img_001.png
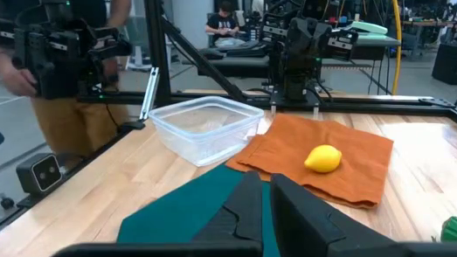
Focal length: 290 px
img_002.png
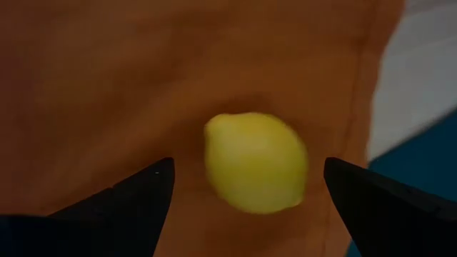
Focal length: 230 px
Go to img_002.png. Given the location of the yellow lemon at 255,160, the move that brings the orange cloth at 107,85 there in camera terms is 2.5 inches right, 1.3 inches down and 0.2 inches back.
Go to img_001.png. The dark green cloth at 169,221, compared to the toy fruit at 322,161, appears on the left side in the image.
